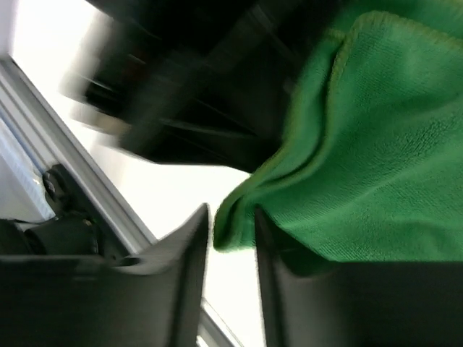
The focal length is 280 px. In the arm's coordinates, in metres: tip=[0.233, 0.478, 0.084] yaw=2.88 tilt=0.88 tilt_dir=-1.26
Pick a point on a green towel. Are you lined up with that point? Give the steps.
Green towel: pixel (391, 144)
Spot straight below the gripper: (254, 192)
Gap right in the image ≈ 0.069 m
Gap up in the image ≈ 0.029 m
Image right, in the arm's axes = (cos(yaw), sin(yaw)) = (cos(2.88), sin(2.88)) = (-0.966, 0.259)
Image up, in the arm's axes = (-sin(yaw), cos(yaw)) = (-0.259, -0.966)
Move = gap right × image right + gap up × image up = 0.069 × (-0.966, 0.259) + 0.029 × (-0.259, -0.966) = (-0.074, -0.010) m
Goal = tip + move = (0.233, 0.478) + (-0.074, -0.010) = (0.159, 0.468) m
Length of the move = √((-0.074)² + (-0.010)²) = 0.075 m
Lined up (within 0.02 m)? 0.075 ≥ 0.02, so no
